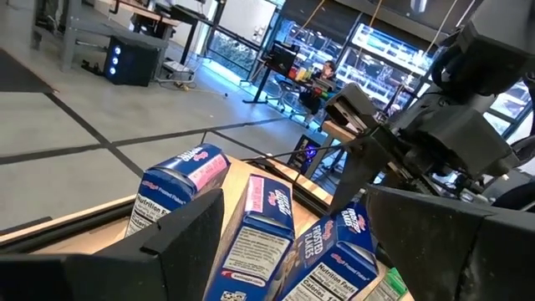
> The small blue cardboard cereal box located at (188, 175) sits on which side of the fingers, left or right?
Left
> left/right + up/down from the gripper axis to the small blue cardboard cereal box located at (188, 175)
Left: 0.069 m and down: 0.026 m
